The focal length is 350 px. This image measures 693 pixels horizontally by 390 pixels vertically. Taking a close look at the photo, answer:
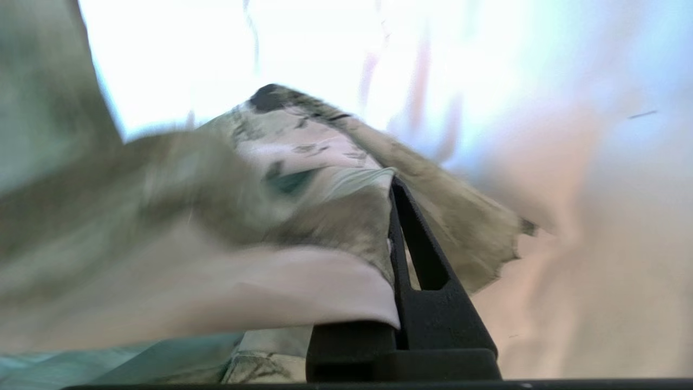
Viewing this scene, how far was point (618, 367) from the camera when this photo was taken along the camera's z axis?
5.87 inches

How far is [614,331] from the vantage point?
0.486 ft

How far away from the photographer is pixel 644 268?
137 millimetres

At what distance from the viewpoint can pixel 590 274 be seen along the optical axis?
0.492 ft

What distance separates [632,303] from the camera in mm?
141

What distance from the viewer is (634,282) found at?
139mm

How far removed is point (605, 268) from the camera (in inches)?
5.72

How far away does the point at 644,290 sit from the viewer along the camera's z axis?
5.41 inches

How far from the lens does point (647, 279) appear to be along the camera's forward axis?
0.447ft
